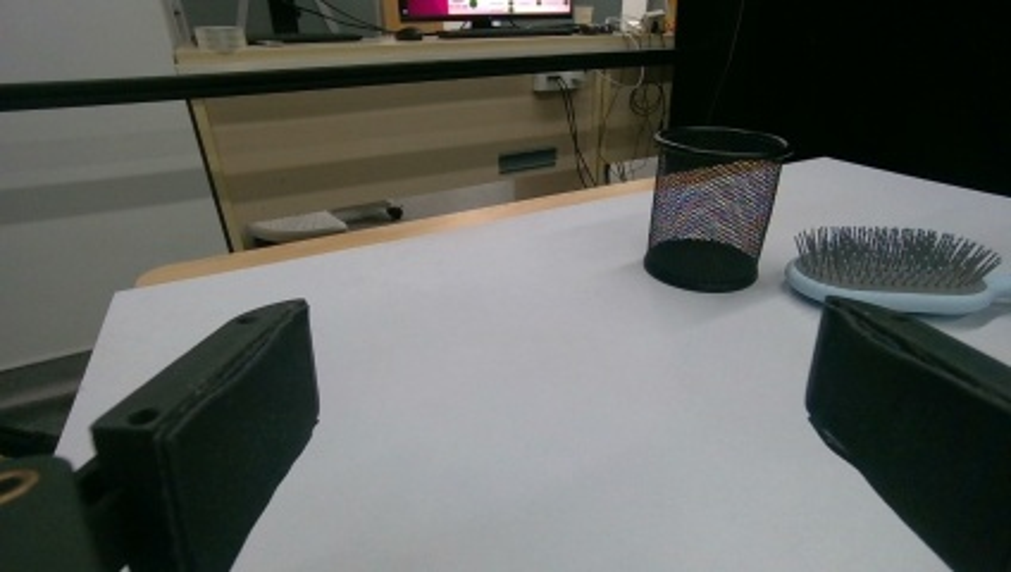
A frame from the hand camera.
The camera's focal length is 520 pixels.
The cup at column 718, row 160 is approximately 74 mm in width.
The real-world length of the cup at column 718, row 160 comes to approximately 123 mm.
